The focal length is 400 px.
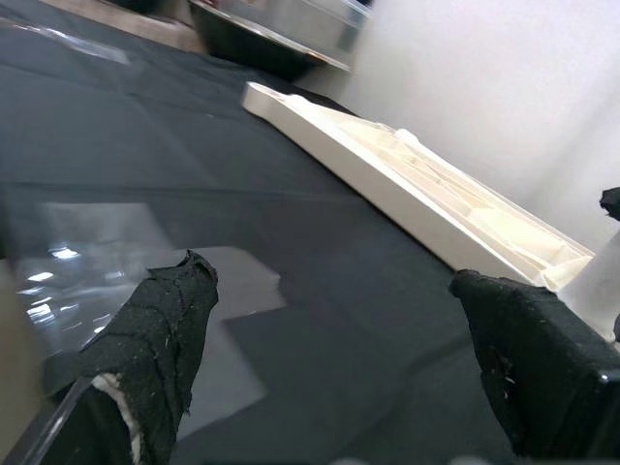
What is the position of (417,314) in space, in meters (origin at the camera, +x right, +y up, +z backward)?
(0.062, -0.051, -0.244)

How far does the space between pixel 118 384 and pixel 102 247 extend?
0.441 ft

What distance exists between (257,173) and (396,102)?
60.7 centimetres

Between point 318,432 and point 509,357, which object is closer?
point 509,357

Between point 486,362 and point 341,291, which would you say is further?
point 341,291

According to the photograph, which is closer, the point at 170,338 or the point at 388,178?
the point at 170,338

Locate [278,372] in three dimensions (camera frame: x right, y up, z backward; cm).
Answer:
(-1.5, -5.5, -15.5)

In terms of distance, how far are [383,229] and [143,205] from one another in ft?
0.668

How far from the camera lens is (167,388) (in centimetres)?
6.9

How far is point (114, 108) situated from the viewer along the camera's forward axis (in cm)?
32.6

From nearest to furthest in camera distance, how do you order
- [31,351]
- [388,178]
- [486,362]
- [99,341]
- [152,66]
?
1. [99,341]
2. [486,362]
3. [31,351]
4. [388,178]
5. [152,66]

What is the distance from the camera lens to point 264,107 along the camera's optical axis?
498mm

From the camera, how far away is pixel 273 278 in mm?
211

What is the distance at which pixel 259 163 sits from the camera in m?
0.363

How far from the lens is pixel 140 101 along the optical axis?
367 millimetres

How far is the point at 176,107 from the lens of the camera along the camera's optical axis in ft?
1.309

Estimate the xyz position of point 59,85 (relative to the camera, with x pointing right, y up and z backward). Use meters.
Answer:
(-0.205, 0.116, -0.316)

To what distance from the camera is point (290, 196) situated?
1.062 ft

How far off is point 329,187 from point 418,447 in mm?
268

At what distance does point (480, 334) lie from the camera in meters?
0.090

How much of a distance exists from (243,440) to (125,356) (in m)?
0.078

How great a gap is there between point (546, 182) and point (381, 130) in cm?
32.2

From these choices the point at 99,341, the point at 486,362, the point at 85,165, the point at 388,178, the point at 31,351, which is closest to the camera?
the point at 99,341
